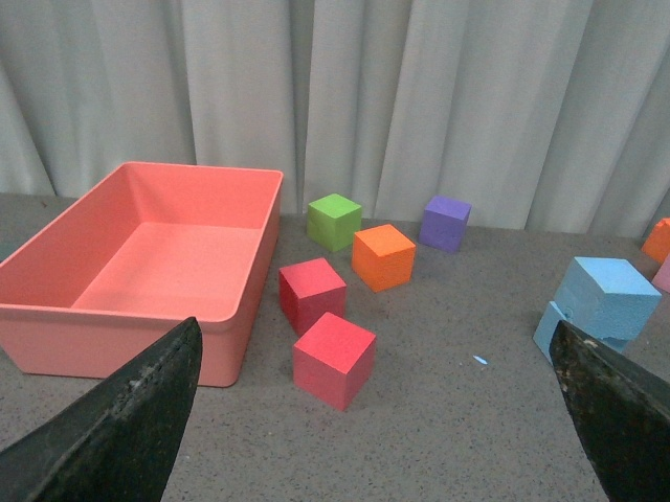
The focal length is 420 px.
1. how far left-right is the free block at pixel 333,355 relative to the hand
Give it in centimetres.
0.9 cm left
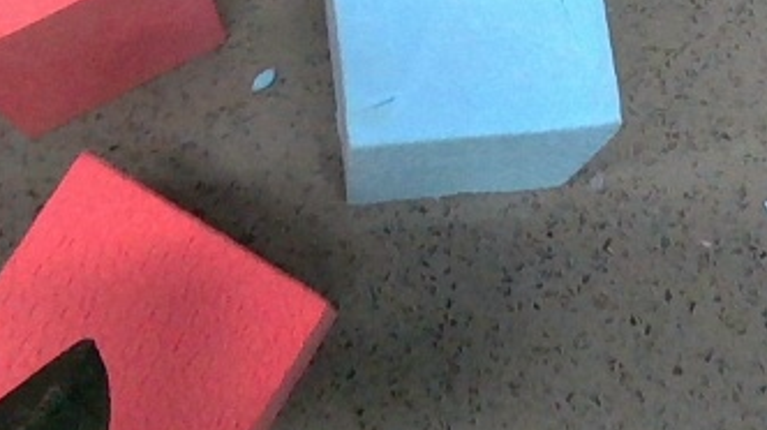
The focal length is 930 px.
2. how far left-right is the free block at pixel 204,331 relative to the hand
Give it in centimetres.
4.6 cm left
